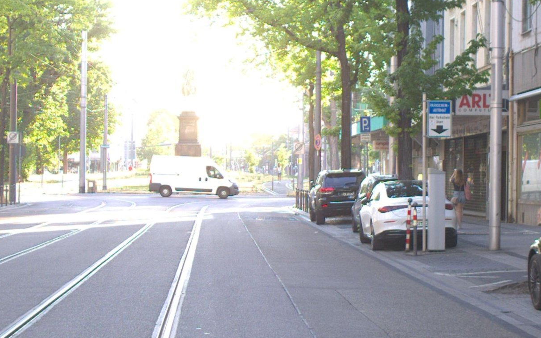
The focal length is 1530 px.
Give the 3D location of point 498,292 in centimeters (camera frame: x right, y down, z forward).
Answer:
(311, 167, 2087)

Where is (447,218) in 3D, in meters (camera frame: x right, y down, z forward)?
(3.57, 1.00, 30.98)

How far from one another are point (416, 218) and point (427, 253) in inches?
69.7

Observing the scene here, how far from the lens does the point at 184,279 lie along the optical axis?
21610mm

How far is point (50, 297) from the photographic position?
727 inches

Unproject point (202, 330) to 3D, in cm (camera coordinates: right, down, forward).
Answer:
(-66, 155, 1471)

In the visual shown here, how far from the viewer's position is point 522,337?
15202mm

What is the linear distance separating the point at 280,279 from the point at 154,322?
22.5 ft

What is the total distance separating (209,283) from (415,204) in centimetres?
1192

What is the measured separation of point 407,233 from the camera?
32.5 m

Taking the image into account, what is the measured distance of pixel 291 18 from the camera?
181 feet

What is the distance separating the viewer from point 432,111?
3832cm

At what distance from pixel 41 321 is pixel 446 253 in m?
16.5

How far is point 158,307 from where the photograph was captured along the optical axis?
17.3 metres

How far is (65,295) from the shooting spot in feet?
61.1

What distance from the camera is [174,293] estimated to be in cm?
1947
